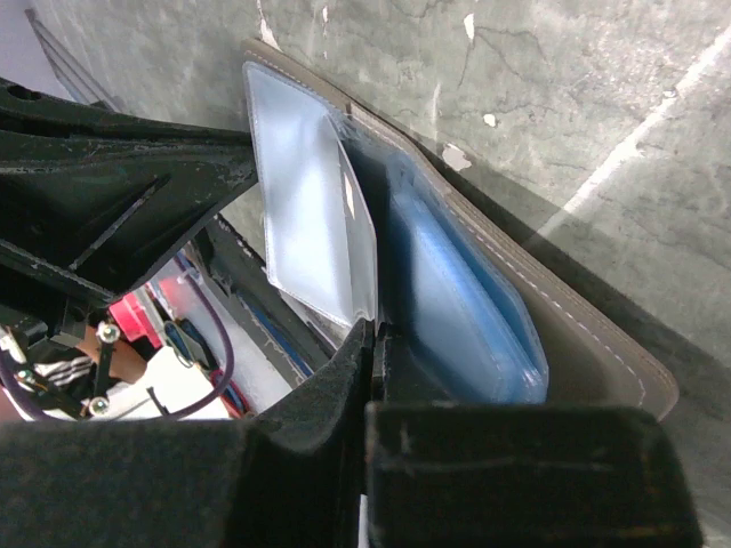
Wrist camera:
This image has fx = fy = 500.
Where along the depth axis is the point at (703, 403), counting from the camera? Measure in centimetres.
9
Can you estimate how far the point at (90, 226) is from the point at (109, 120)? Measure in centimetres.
4
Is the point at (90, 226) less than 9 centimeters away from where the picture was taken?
no
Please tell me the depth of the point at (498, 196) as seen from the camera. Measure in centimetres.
11
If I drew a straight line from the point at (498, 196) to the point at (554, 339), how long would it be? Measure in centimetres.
3
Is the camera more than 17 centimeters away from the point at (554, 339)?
no
